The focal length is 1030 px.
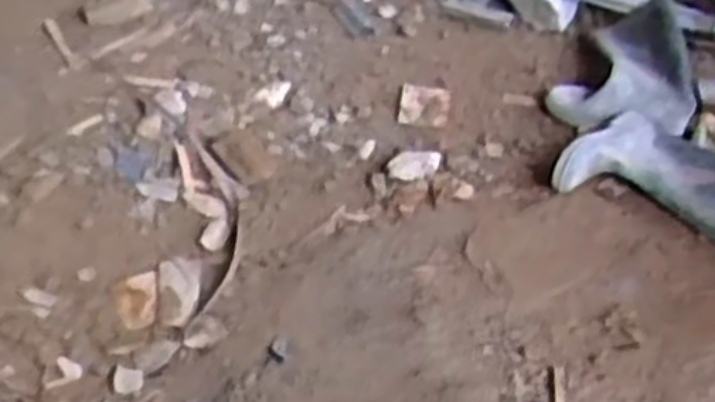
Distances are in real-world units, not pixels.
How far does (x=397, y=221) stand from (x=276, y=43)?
1.933 ft

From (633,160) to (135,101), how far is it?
998 millimetres

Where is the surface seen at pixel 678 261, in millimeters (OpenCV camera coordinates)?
(553, 104, 1749)

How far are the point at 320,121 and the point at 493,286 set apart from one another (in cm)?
52.1

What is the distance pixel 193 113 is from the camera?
207.6cm

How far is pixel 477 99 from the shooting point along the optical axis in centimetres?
206.5

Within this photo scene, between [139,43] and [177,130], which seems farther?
[139,43]

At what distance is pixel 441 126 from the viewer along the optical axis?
2.028 metres

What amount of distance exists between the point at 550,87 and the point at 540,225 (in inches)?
15.74

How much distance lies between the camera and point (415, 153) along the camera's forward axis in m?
1.968

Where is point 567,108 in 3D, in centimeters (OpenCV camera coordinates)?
(41.9, -18.6, 204.1)

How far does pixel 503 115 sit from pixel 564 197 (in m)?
0.241

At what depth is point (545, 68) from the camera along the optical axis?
2.167 meters

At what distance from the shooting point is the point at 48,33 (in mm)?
2289

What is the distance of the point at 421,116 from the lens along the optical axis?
205.1cm

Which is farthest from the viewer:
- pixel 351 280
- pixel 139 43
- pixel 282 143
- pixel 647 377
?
pixel 139 43

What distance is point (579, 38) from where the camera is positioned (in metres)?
2.187

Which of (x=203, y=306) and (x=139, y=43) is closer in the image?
(x=203, y=306)

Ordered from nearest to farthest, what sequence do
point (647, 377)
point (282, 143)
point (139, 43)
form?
point (647, 377) < point (282, 143) < point (139, 43)

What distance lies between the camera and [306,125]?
2.053m

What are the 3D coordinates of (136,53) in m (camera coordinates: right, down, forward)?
(-0.481, -0.323, 2.268)

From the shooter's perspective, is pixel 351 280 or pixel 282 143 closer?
pixel 351 280

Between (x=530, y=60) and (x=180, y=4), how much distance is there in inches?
32.35
